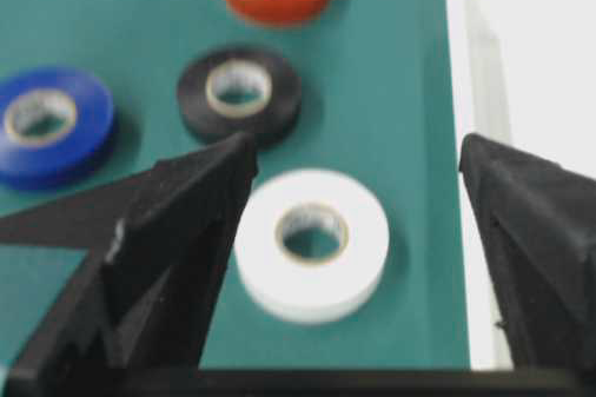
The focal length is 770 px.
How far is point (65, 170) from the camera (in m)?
0.395
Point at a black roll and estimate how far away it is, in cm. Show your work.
Position in the image: (229, 70)
Opposite edges: (177, 89), (301, 100)
Span in the image = √((301 - 177)² + (100 - 89)²) = 124 px
Actual span ≈ 7.0 cm
Distance = focal length × actual span / span in the image = 770 × 7.0 / 124 = 43.5 cm
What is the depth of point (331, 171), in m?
0.423
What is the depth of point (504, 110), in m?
0.458
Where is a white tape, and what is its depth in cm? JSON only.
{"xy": [299, 290], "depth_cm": 35.6}
